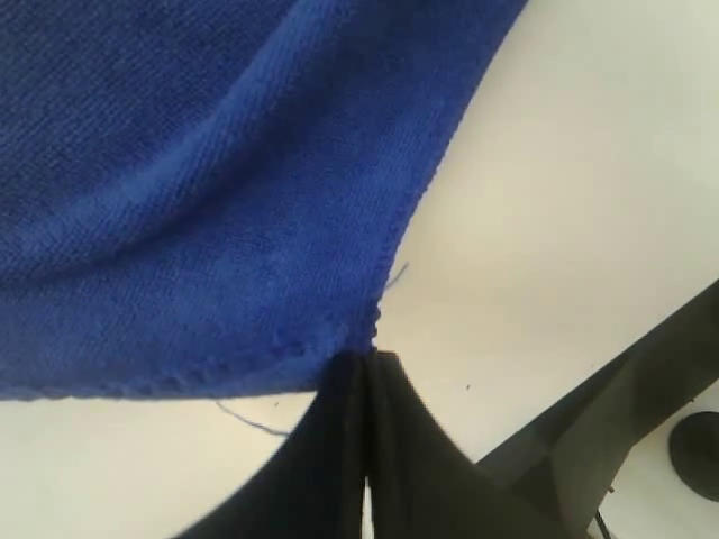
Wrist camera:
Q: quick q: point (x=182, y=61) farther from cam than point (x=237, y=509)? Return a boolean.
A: true
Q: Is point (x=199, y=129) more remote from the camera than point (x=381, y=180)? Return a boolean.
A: false
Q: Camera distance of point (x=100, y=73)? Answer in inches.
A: 4.3
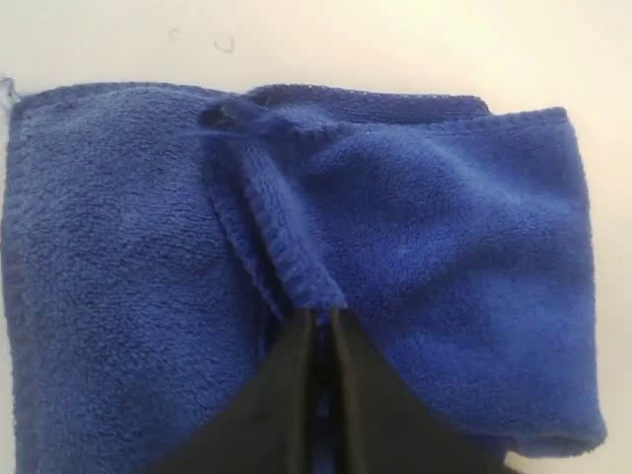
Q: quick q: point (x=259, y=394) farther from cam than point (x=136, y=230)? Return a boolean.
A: false
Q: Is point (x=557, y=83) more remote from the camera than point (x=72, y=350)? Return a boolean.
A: true
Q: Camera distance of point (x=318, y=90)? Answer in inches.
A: 6.3
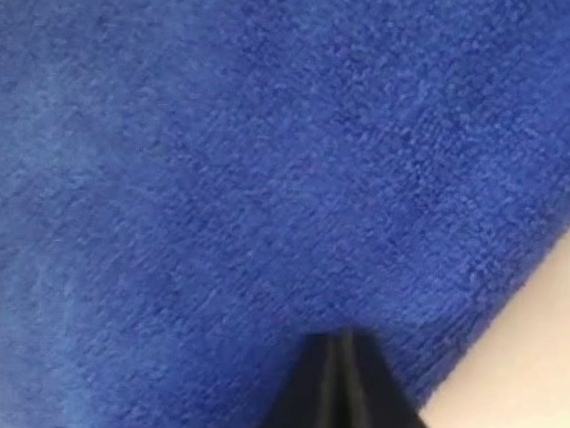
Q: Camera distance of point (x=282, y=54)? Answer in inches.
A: 4.5
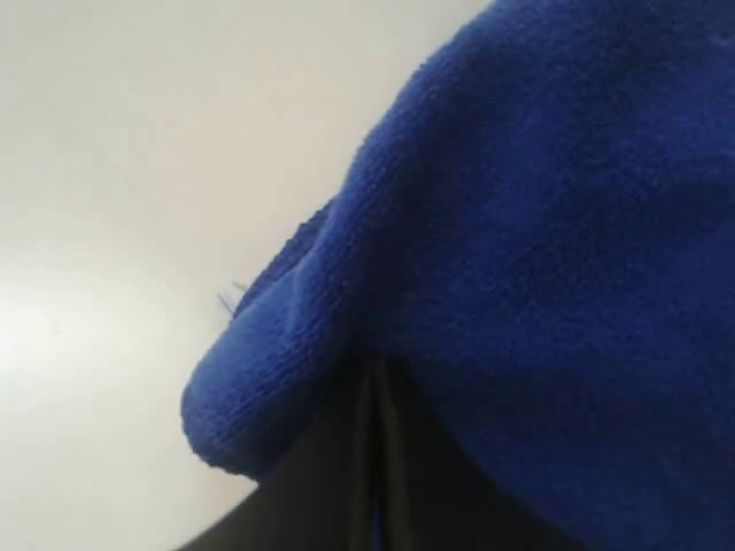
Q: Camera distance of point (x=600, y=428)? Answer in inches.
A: 4.8
